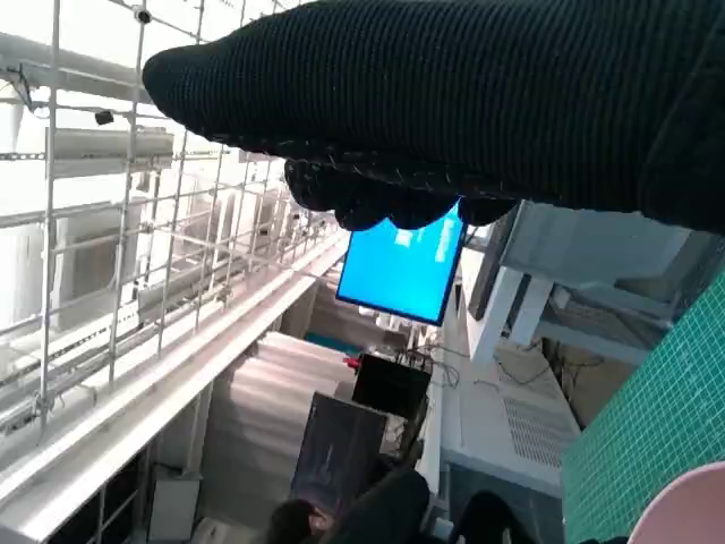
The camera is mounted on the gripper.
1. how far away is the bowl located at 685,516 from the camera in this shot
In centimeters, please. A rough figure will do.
About 25cm
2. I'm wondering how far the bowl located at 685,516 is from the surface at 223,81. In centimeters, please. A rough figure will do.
About 32cm
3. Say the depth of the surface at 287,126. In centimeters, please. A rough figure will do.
About 7cm
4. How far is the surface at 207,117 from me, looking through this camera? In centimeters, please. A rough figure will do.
About 8cm
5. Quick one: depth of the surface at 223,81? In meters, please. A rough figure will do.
About 0.07m
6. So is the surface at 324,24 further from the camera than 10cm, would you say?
No
